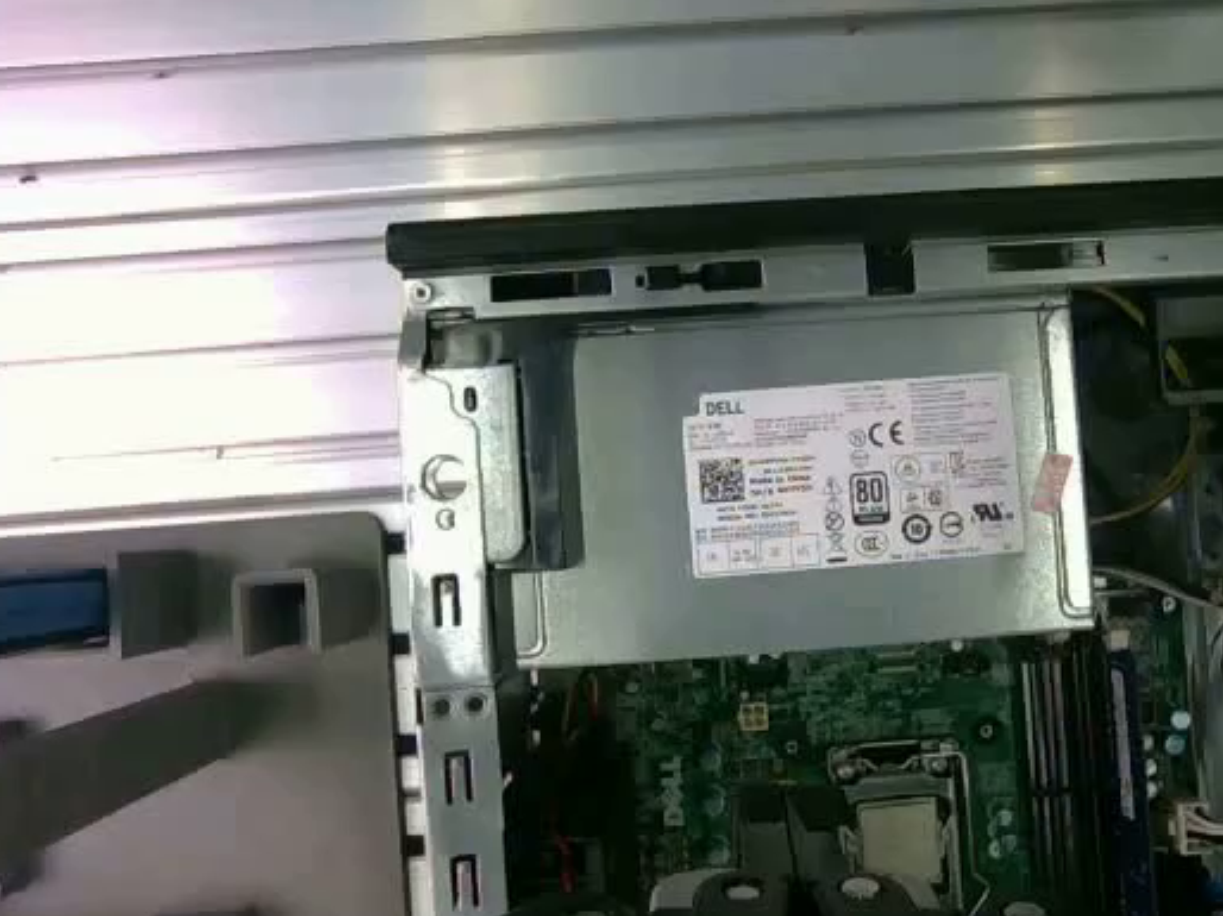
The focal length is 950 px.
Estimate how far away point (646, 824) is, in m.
0.354
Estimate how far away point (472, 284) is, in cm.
21.0
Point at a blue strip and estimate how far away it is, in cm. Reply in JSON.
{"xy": [41, 610], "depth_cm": 29.9}
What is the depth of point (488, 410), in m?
0.206
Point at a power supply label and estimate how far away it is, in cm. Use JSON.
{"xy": [855, 477], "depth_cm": 22.0}
